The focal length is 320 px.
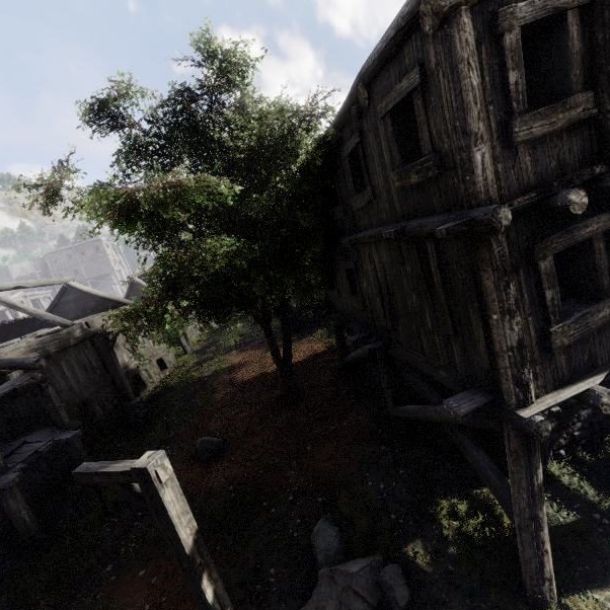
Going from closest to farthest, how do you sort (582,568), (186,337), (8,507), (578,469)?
(582,568)
(578,469)
(8,507)
(186,337)

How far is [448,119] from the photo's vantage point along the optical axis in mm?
4245

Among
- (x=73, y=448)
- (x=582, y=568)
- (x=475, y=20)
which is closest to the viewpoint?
(x=475, y=20)

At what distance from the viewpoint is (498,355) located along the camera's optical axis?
460 centimetres

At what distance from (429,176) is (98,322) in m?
17.9

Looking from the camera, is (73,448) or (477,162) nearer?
(477,162)

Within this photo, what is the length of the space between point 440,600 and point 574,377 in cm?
452

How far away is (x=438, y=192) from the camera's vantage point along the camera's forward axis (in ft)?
16.2

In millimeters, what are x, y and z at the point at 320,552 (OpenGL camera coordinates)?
(340, -5372, -6953)

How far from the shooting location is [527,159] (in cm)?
431

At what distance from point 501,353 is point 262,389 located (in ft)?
40.2

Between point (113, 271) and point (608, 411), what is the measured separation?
205 feet

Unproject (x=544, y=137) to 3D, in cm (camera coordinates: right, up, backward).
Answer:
(318, 222, -434)

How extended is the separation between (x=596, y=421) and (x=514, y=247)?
20.0 feet

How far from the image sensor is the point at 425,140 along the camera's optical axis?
476 centimetres

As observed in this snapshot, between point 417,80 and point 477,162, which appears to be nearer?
point 477,162

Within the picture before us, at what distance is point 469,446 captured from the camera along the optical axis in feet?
21.0

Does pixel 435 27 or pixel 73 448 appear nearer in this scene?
pixel 435 27

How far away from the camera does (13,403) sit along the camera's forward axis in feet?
40.0

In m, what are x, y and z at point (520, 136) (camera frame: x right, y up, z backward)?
(2.74, 2.14, -4.16)

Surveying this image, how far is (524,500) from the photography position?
4866mm

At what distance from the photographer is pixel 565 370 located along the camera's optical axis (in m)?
4.74

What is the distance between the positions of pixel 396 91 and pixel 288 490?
31.6ft
